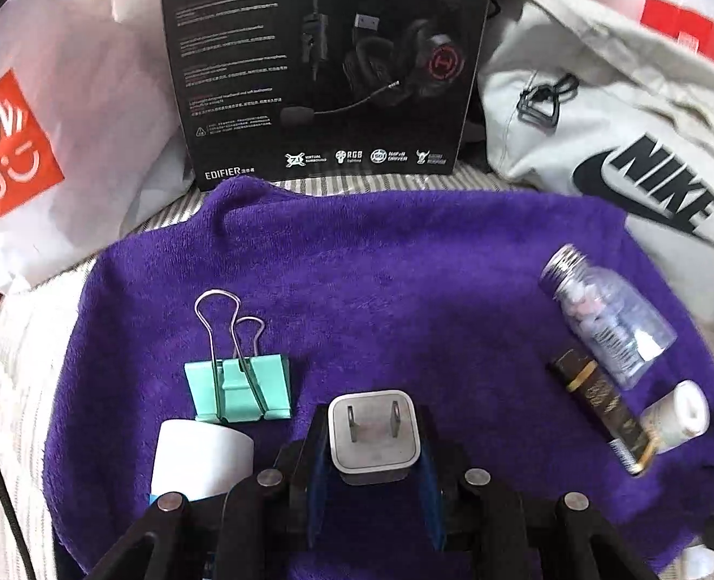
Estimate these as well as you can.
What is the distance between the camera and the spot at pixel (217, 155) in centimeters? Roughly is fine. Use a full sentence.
The distance from the camera to the spot at pixel (217, 155) is 22 centimeters.
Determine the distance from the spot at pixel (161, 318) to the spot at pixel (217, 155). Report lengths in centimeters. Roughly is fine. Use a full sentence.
The 3D distance between the spot at pixel (161, 318) and the spot at pixel (217, 155) comes to 13 centimeters.
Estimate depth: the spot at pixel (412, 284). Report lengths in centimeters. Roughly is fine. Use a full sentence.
The image puts the spot at pixel (412, 284) at a depth of 17 centimeters.
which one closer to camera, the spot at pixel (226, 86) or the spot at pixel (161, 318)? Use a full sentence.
Between the spot at pixel (226, 86) and the spot at pixel (161, 318), the one more in the foreground is the spot at pixel (161, 318).
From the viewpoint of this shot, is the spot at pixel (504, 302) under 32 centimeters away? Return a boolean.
true
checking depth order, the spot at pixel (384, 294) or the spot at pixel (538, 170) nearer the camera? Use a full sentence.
Weighing the spot at pixel (384, 294) against the spot at pixel (538, 170) for camera distance, the nearer is the spot at pixel (384, 294).
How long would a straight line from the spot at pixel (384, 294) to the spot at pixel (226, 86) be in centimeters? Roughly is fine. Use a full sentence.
The spot at pixel (384, 294) and the spot at pixel (226, 86) sit about 17 centimeters from each other.
